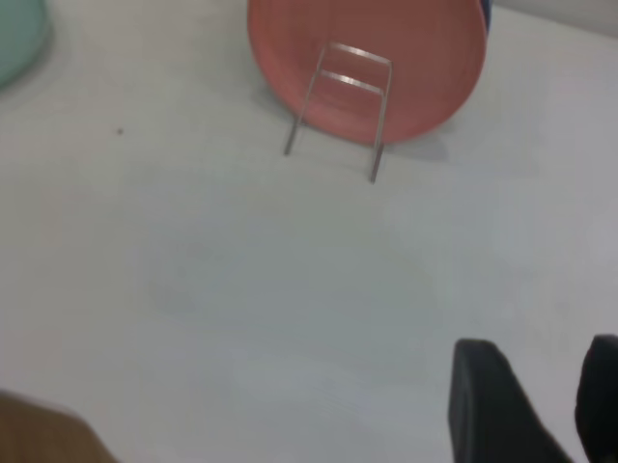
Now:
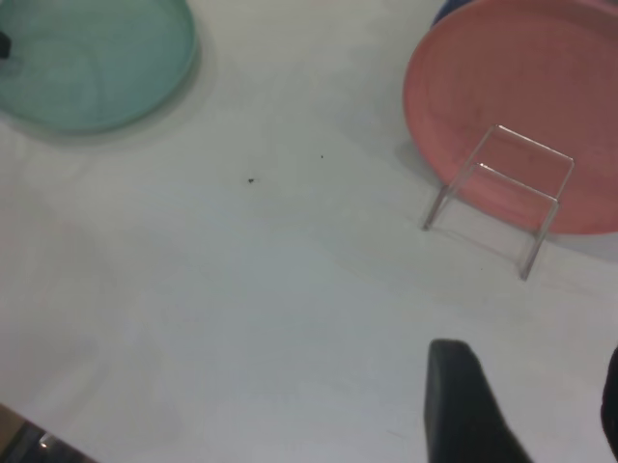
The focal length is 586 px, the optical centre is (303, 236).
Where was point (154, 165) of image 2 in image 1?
[20, 126]
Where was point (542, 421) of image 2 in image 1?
[403, 285]
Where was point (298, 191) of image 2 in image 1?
[167, 135]
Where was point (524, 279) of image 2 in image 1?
[372, 182]
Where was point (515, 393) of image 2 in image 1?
[378, 268]
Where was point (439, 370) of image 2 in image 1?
on the gripper
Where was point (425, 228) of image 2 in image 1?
[286, 153]
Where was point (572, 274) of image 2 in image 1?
[409, 174]
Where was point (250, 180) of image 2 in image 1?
[118, 132]
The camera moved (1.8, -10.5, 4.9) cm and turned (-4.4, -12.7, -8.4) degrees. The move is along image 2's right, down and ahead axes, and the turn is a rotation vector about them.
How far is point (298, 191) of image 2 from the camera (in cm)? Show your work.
Match in image 1: (167, 135)
Lens distortion: small
Corrected for the turn = (167, 135) rotated by (4.4, 12.7, 8.4) degrees = (317, 82)
Parallax in y = 82 - 191 = -109 px
Pixels from centre = 82 - 236 = -154 px
Depth = (focal length * move down - pixels from centre * move ahead) / parallax = (586 * (-10.5) - (-154) * 4.9) / (-109) = (-6153 - (-754.6)) / (-109) = -5398.4 / (-109) = 49.5 cm
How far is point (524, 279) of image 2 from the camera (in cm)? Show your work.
Match in image 1: (372, 182)
Lens distortion: small
Corrected for the turn = (372, 182) rotated by (4.4, 12.7, 8.4) degrees = (522, 153)
Parallax in y = 153 - 279 = -126 px
Pixels from centre = 153 - 236 = -83 px
Depth = (focal length * move down - pixels from centre * move ahead) / parallax = (586 * (-10.5) - (-83) * 4.9) / (-126) = (-6153 - (-406.7)) / (-126) = -5746.3 / (-126) = 45.6 cm
